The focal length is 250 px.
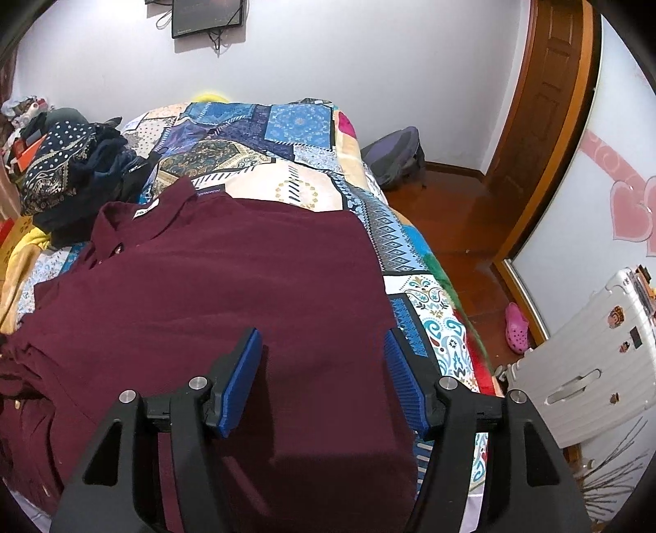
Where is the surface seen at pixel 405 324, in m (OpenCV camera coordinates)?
(0.072, 0.044, 0.201)

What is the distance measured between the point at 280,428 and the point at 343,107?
165.8 cm

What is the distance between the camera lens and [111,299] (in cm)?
15.5

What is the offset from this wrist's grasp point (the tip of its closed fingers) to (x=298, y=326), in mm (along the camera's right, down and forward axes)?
(-15, -1, 31)

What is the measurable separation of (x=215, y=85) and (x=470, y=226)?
172.6 centimetres

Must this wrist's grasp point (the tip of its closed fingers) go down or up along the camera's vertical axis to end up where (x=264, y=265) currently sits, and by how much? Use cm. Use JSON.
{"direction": "up", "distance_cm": 4.2}

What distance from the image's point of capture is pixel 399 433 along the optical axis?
4.60 inches

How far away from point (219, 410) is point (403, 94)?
1790 millimetres

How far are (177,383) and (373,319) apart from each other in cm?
13.6

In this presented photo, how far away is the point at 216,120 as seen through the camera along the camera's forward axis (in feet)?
2.06

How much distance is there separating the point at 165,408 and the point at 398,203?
147.5 centimetres

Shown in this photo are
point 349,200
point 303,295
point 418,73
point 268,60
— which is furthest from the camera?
point 418,73

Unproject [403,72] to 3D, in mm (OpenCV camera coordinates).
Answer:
(523, -1243, 1154)

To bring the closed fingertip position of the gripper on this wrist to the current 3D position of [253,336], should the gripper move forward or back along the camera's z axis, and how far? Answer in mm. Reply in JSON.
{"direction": "back", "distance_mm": 20}

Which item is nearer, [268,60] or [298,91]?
[268,60]

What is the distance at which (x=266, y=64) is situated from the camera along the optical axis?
1052mm

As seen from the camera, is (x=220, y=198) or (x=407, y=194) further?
(x=407, y=194)

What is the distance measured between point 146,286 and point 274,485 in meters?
0.17

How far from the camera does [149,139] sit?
1.731ft

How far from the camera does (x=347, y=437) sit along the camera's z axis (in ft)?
0.37

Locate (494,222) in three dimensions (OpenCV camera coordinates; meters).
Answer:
(1.165, -0.324, 1.372)

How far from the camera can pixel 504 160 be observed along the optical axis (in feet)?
4.72

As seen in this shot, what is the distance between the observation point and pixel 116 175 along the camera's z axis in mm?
339

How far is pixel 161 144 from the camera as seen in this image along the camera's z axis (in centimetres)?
53.2

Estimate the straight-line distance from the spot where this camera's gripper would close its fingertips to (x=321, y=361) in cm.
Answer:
2.2

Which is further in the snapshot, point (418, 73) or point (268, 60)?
point (418, 73)

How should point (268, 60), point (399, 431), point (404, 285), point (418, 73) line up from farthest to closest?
point (418, 73) > point (268, 60) > point (404, 285) > point (399, 431)
